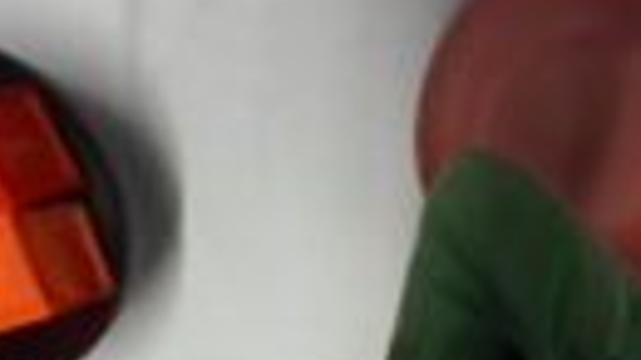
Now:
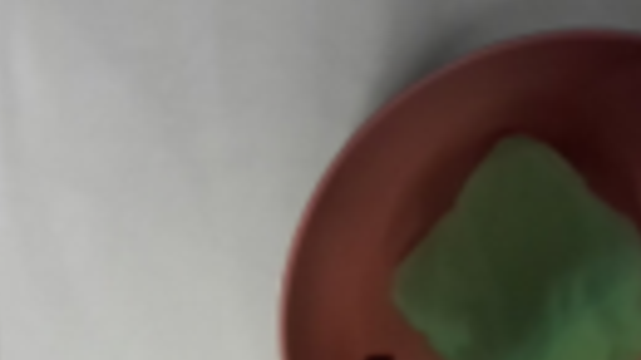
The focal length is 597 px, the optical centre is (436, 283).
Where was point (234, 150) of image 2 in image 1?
[359, 33]
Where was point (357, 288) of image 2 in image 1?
[451, 123]
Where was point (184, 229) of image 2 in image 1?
[322, 91]
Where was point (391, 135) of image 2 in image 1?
[483, 6]
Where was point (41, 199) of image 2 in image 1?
[221, 70]
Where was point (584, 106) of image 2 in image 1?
out of view
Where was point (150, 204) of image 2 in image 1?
[298, 73]
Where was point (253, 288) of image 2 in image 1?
[370, 135]
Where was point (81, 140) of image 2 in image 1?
[251, 26]
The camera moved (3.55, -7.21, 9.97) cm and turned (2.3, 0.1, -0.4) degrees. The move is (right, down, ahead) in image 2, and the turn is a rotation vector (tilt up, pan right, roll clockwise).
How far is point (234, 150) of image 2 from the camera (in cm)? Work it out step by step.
Same point in image 1: (359, 33)
Lens distortion: small
Without the rotation = (359, 33) rotated by (-2.3, -0.1, 0.4) degrees = (361, 60)
Parallax in x = 361 - 234 = 127 px
Pixels from centre = 361 - 436 = -75 px
Depth = (focal length * move right - pixels from centre * move ahead) / parallax = (597 * 3.55 - (-75) * 9.97) / 127 = (2119.35 - (-747.75)) / 127 = 2867.1 / 127 = 22.6 cm
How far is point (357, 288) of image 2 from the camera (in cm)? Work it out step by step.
Same point in image 1: (451, 123)
Lens distortion: small
Without the rotation = (451, 123) rotated by (-2.3, -0.1, 0.4) degrees = (451, 149)
Parallax in y = 149 - 288 = -139 px
Pixels from centre = 149 - 283 = -134 px
Depth = (focal length * move down - pixels from centre * move ahead) / parallax = (597 * (-7.21) - (-134) * 9.97) / (-139) = (-4304.37 - (-1335.98)) / (-139) = -2968.39 / (-139) = 21.4 cm
